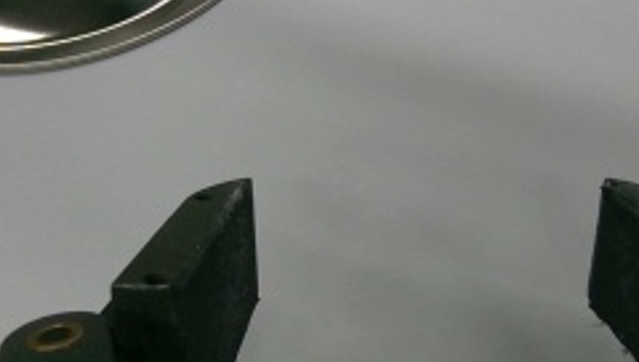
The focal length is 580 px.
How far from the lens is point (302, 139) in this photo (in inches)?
5.85

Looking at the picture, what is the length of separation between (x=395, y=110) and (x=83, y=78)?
8.8 cm

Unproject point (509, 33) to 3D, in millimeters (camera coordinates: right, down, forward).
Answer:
(55, -42, 161)

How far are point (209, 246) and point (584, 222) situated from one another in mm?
90

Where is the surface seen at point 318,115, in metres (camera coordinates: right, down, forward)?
(0.000, -0.017, 0.152)

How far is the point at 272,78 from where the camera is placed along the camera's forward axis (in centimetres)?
16.1

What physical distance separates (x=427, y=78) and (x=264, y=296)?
0.07 metres

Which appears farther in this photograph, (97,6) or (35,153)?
(97,6)

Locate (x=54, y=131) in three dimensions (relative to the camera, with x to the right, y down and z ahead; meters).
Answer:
(-0.069, -0.013, 0.160)

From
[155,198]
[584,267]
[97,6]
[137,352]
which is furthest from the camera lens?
[97,6]

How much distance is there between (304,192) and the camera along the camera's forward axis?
0.14 m

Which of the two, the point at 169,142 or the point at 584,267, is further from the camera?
the point at 169,142

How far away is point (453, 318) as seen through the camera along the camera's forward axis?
0.12 metres

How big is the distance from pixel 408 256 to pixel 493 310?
0.071ft

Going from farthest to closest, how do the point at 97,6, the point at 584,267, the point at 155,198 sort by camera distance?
the point at 97,6 → the point at 155,198 → the point at 584,267

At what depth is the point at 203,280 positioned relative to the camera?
0.07 metres

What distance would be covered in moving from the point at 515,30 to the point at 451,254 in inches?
2.91

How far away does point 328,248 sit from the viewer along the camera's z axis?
131mm

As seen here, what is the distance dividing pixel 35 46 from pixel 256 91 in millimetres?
68

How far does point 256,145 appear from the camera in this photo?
0.15m

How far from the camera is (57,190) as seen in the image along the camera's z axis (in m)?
0.15

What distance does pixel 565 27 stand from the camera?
160mm

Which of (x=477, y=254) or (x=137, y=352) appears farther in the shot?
(x=477, y=254)
